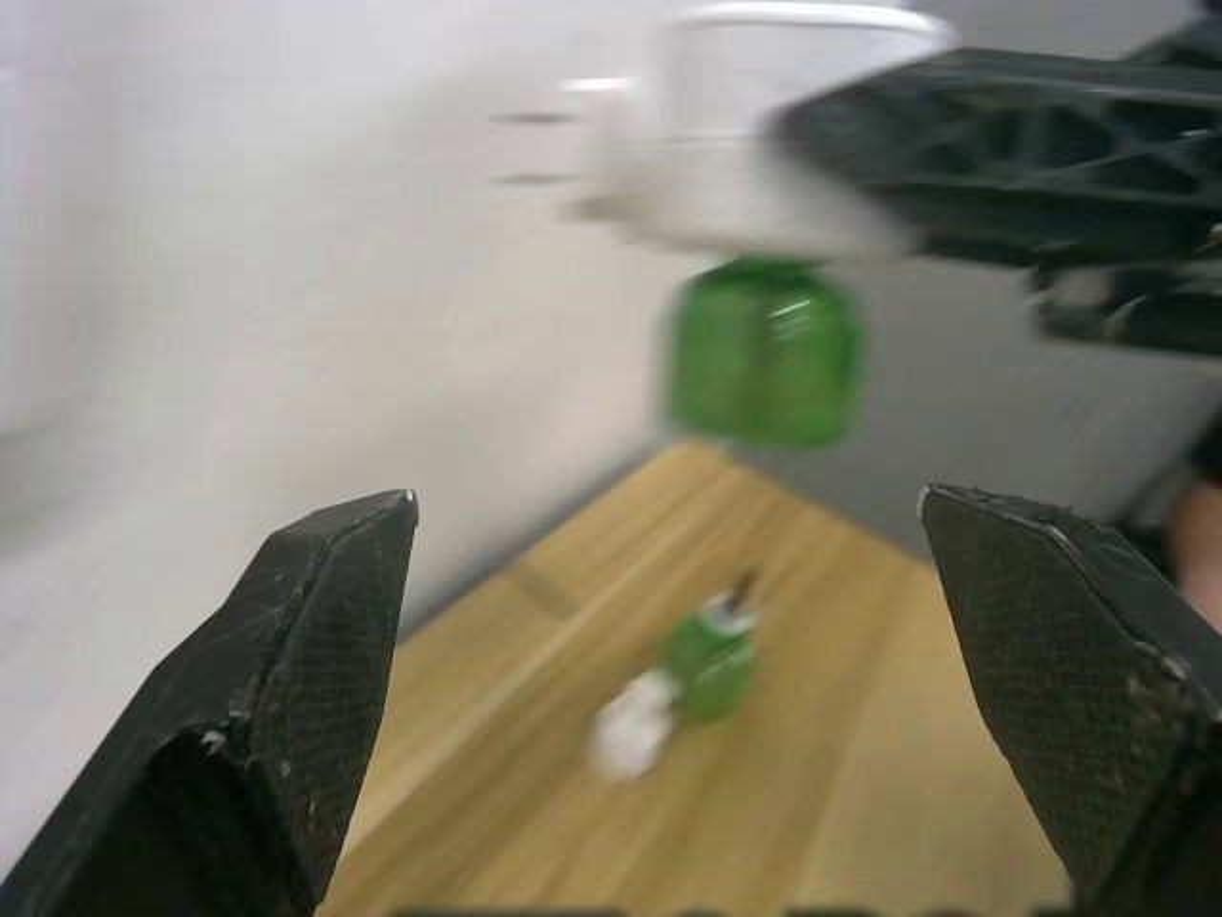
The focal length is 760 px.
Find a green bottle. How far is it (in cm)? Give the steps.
Location: (762, 352)
Edge pixels: (671, 345), (858, 358)
Span in the image = √((858 − 671)² + (358 − 345)²) = 187 px
Actual span ≈ 3.7 cm
Depth = focal length × actual span / span in the image = 760 × 3.7 / 187 = 15.0 cm
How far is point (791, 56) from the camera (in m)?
0.12
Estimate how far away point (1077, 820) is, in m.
0.07
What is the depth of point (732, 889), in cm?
27.9
